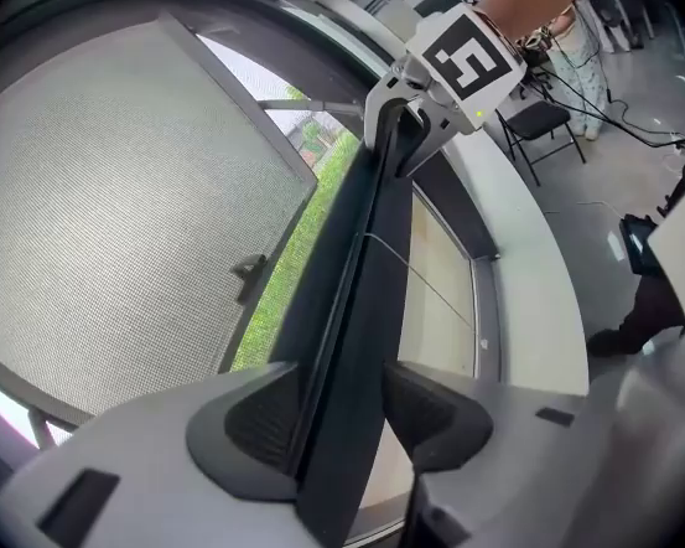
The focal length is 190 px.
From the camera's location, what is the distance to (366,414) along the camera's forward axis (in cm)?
11.4

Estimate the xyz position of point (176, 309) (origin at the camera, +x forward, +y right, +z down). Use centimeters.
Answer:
(28.2, -31.4, 6.7)

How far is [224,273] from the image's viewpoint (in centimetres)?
36.7

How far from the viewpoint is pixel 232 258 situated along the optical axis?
38.4 centimetres

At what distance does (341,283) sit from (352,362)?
0.199 feet

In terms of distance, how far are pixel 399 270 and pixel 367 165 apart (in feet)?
0.445

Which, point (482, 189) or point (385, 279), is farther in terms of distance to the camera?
point (482, 189)

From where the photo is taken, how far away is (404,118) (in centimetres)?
37.6

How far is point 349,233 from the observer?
0.537ft

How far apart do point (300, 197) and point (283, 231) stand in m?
0.155

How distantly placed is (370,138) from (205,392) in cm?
27.6

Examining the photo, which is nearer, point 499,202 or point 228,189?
point 228,189

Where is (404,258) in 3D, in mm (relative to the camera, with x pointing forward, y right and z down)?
(223, 76, -19)

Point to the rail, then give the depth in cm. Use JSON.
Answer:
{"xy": [367, 282], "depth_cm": 15.3}

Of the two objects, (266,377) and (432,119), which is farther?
(432,119)

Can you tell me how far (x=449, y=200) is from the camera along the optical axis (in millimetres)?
558

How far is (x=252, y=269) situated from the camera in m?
0.396

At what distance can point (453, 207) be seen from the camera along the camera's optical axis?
0.576 m
